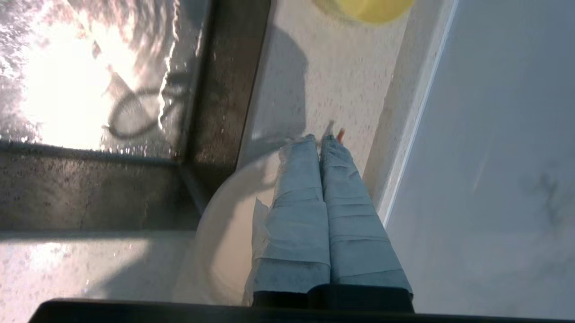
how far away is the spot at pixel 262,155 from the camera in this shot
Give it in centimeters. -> Somewhere near 28.7 cm.
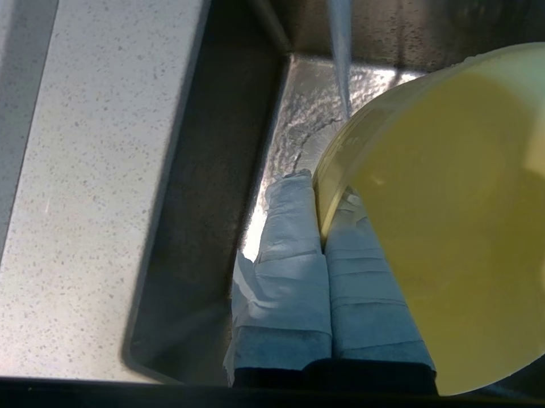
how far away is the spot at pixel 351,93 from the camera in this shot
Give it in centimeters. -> Somewhere near 50.4 cm.
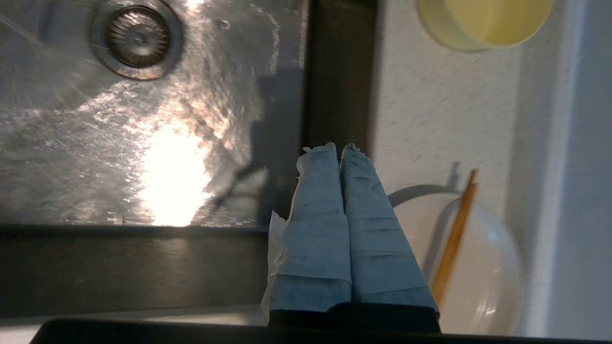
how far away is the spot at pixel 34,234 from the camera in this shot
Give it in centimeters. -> Somewhere near 40.4 cm.
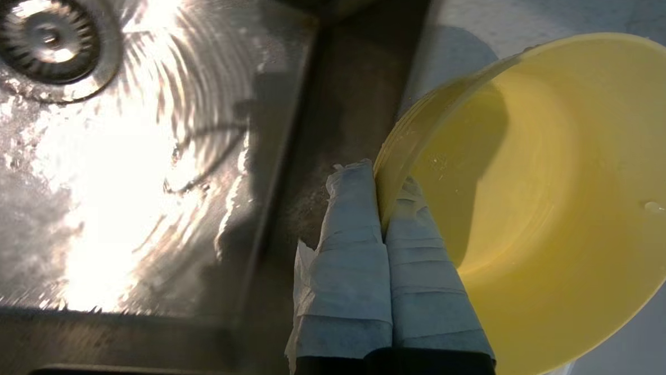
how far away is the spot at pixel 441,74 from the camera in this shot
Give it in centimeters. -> Somewhere near 22.6 cm.
